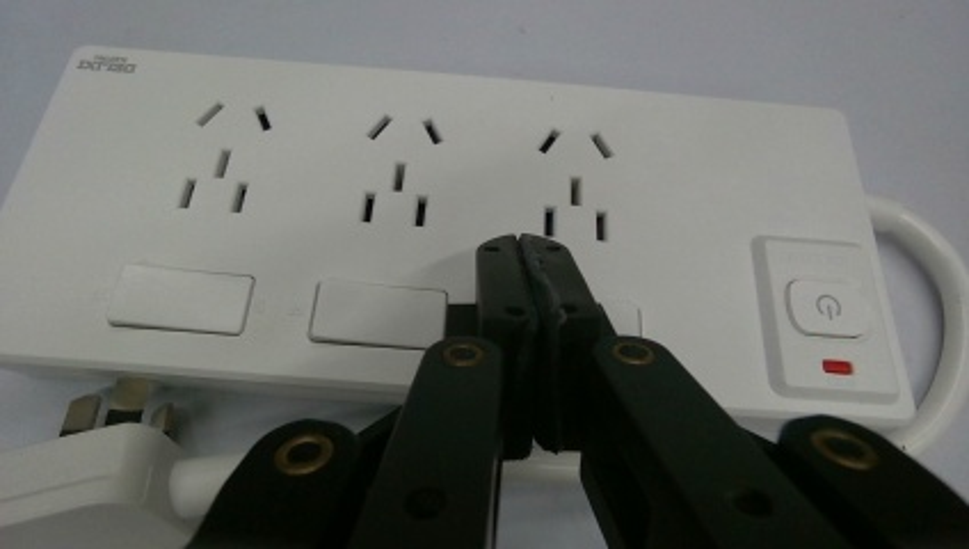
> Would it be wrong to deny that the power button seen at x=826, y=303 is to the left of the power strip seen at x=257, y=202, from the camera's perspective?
no
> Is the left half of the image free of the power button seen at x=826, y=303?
yes
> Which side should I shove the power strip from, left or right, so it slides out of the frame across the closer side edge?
right
